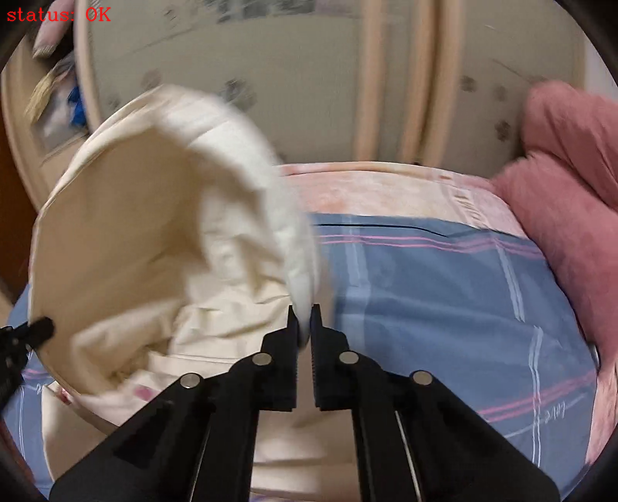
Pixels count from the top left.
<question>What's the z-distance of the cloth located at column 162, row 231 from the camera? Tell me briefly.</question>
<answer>I'd say 7.3 in.</answer>
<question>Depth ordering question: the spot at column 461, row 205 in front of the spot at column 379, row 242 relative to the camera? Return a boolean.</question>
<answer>false</answer>
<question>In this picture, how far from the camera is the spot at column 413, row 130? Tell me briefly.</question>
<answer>22.8 in, roughly.</answer>
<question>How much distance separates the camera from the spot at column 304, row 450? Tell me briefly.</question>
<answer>Maybe 6.2 in.</answer>
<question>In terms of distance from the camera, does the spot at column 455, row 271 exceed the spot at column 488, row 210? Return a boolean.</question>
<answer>false</answer>
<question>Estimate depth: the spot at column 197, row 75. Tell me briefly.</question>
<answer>Somewhere near 16.6 in.</answer>
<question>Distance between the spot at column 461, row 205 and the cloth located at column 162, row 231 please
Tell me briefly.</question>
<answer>~21.5 in</answer>
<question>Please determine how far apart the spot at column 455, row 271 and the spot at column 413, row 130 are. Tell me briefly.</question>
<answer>Roughly 18.8 in in a straight line.</answer>
